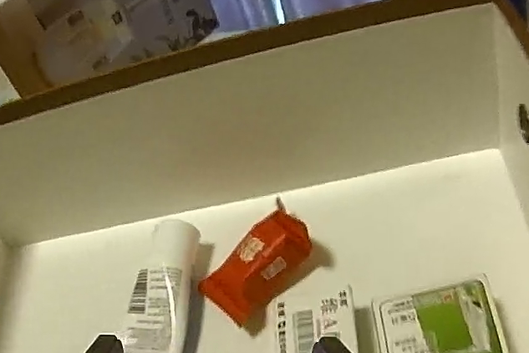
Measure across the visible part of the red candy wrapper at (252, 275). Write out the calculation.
Physical size ≈ 6.3 cm
Edges: (221, 309), (302, 223)
Size in the image = √((302 - 221)² + (309 - 223)²) = 118 px
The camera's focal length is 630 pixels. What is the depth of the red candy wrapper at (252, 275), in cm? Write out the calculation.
Distance = focal length · physical size / size in the image = 630 · 6.3 / 118 = 33.6 cm
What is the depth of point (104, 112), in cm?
33.3
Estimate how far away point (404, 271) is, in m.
0.318
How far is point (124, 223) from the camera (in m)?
0.404
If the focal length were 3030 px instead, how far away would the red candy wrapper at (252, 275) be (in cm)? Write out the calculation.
Distance = focal length · physical size / size in the image = 3030 · 6.3 / 118 = 161.8 cm
